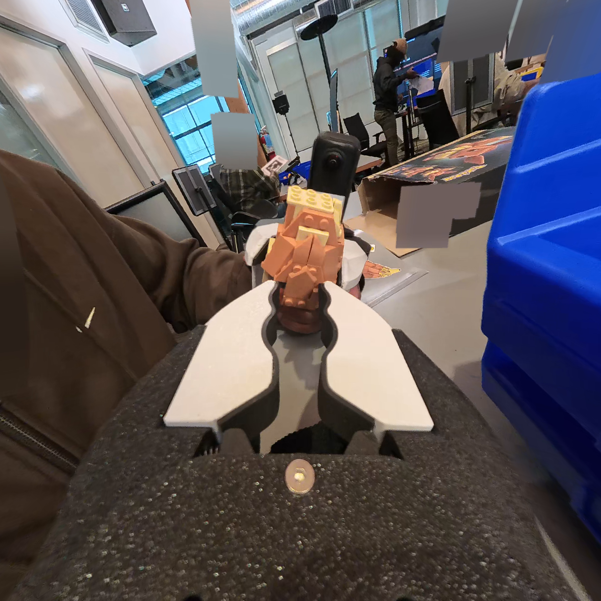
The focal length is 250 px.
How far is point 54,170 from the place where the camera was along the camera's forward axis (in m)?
0.308

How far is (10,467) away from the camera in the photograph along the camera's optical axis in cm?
18.0

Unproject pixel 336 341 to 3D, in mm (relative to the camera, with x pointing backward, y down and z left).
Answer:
(-89, 14, -13)

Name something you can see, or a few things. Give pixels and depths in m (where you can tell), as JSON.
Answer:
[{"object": "opened cardboard box", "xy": [438, 179]}, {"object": "person", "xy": [387, 94], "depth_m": 3.312}]

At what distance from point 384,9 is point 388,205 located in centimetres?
722.3

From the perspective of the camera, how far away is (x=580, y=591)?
4.20 inches

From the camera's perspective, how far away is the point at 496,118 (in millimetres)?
1852

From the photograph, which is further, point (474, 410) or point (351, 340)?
point (351, 340)

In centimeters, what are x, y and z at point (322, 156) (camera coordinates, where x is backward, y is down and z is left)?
(-23.8, -13.6, -2.1)

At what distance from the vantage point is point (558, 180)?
3.81 inches

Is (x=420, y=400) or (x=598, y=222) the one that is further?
(x=598, y=222)

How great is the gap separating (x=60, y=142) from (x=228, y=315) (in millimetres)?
2980

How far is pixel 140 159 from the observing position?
9.223 feet

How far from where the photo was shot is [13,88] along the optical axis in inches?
68.68

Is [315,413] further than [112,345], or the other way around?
[112,345]

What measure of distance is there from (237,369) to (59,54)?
12.518 ft

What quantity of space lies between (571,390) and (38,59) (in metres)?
3.614

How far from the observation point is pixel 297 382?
251mm
